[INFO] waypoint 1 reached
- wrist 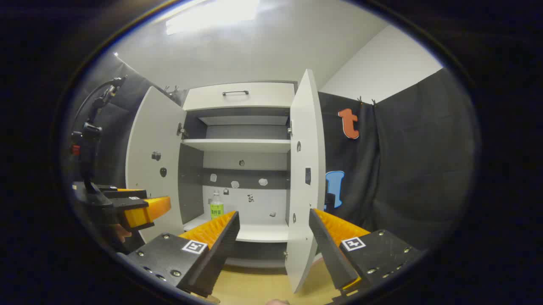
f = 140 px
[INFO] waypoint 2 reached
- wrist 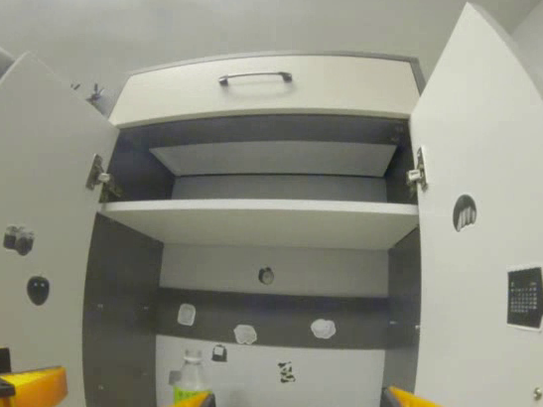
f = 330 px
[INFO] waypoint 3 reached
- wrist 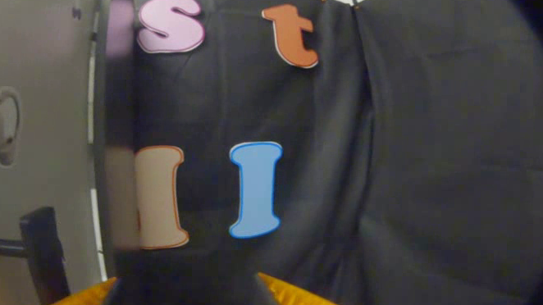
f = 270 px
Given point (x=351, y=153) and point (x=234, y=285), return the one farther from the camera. Point (x=351, y=153).
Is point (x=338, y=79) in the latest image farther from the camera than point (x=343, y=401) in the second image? Yep.
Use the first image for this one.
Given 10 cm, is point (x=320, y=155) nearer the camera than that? Nope.
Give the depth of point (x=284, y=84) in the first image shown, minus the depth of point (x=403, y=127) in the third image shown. -28.4 cm.
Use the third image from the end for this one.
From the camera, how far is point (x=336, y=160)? 88.7 cm.
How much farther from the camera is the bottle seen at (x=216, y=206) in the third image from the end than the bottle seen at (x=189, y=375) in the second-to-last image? 11.2 cm.
